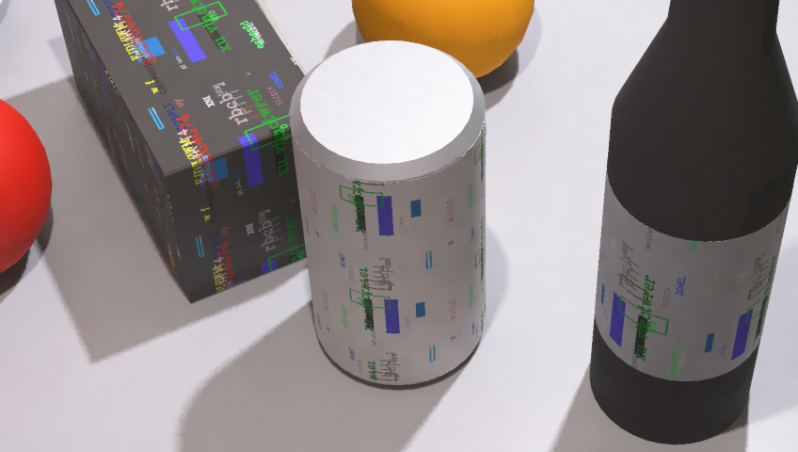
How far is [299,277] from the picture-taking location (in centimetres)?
66.3

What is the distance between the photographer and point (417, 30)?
0.683 metres

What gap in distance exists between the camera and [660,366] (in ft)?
1.873

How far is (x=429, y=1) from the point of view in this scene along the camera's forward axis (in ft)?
2.222

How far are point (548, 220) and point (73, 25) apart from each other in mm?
208

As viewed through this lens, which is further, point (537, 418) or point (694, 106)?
point (537, 418)

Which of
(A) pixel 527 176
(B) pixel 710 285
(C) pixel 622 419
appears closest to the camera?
(B) pixel 710 285

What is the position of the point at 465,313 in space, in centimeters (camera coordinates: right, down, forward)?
(2.4, 3.2, 60.7)

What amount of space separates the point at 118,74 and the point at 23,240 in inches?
2.93

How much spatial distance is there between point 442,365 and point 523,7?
0.167 metres

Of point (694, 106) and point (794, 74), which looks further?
point (794, 74)

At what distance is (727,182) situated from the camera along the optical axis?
0.498m

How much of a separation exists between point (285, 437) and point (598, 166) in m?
0.182

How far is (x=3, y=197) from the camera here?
62.4 cm

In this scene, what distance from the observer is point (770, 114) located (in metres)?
0.492

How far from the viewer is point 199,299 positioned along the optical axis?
656mm

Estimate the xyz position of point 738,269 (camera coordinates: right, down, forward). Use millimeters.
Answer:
(109, 14, 531)
